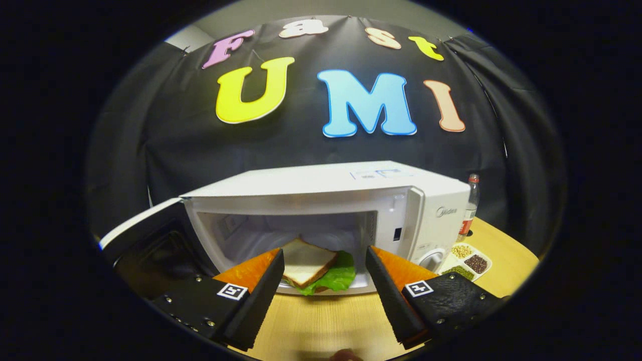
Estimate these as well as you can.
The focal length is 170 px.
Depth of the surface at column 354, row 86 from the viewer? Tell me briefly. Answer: I'd estimate 458 mm.
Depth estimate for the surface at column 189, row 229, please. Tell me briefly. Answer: 543 mm from the camera.
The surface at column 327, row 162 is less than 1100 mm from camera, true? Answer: yes
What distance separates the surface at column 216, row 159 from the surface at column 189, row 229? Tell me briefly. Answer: About 435 mm apart.
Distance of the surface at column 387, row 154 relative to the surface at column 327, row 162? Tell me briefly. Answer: Straight line: 204 mm.
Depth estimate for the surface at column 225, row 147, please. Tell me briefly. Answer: I'd estimate 472 mm.
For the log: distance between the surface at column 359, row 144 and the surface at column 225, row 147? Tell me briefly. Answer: That's roughly 456 mm.
